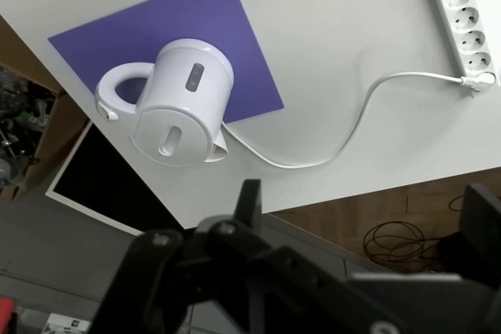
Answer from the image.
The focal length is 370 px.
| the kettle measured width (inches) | 7.2 |
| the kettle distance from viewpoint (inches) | 20.4 |
